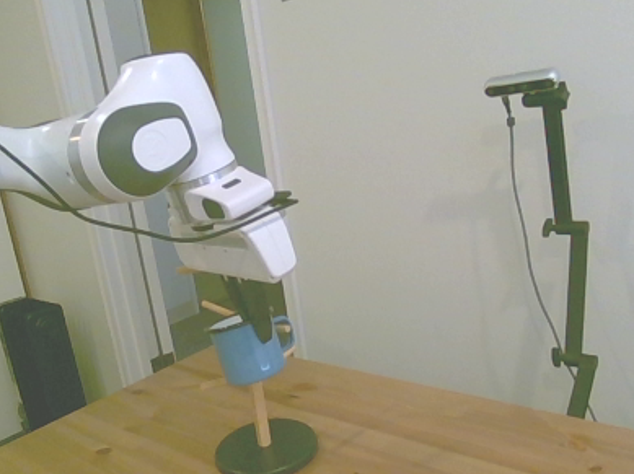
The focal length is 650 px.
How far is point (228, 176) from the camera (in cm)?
69.9
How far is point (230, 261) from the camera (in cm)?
73.2
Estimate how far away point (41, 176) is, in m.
0.651
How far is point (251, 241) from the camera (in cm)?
66.7
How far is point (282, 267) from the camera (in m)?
0.686
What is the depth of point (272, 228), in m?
0.679
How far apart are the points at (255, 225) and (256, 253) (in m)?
0.029
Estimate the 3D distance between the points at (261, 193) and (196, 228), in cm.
9.8
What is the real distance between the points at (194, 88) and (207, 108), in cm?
2.4
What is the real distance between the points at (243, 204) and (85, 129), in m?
0.166
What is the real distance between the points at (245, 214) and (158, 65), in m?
0.169
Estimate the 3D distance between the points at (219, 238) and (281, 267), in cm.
9.3
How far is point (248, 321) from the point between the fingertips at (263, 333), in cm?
2.6
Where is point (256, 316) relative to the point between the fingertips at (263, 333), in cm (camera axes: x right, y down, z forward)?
-0.6, -2.2, -2.5
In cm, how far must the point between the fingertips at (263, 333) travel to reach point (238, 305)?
4.8
